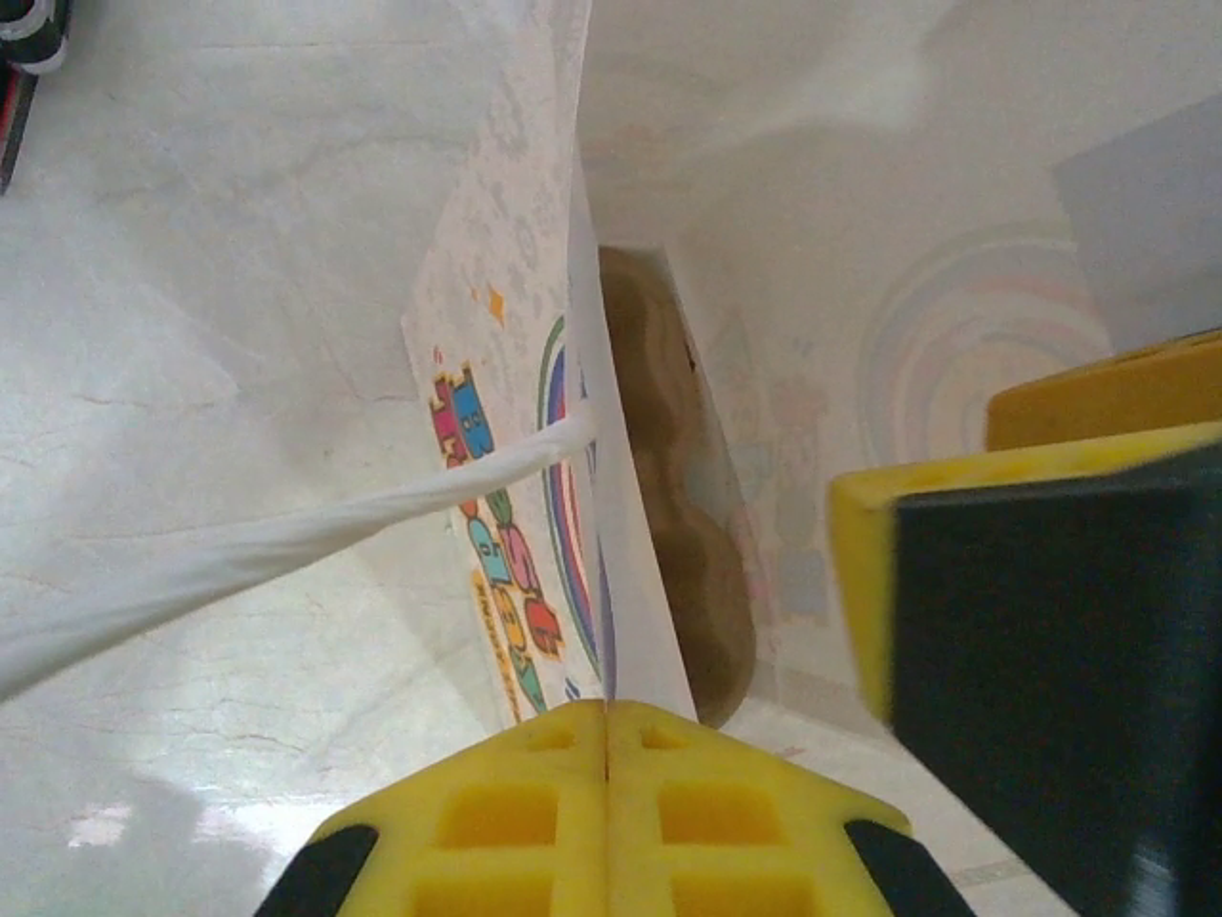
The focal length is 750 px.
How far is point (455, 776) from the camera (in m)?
0.071
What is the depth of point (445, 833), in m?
0.066
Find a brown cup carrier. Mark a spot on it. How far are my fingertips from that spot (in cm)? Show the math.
Where the fingertips would meet: at (606, 745), depth ≈ 9.3 cm
Brown cup carrier: at (655, 371), depth ≈ 33.3 cm
Ahead = object depth − fingertip depth = 33.3 − 9.3 = 24.0 cm
Right of the fingertips ≈ 2.4 cm
Down from the fingertips ≈ -7.5 cm
Straight-line distance = √(ahead² + right² + down²) = √(24.0² + 2.4² + (-7.5)²) = 25.3 cm
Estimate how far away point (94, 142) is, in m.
0.294
